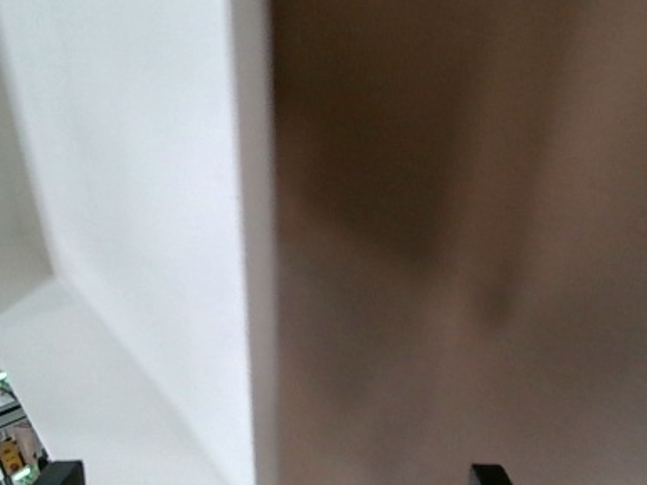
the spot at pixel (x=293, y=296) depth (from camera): 19.2 in
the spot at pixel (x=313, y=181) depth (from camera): 16.5 in
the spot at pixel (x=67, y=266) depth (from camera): 17.0 in
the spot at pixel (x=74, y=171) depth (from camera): 13.8 in
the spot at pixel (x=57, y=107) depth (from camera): 13.2 in
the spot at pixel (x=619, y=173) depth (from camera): 9.7 in
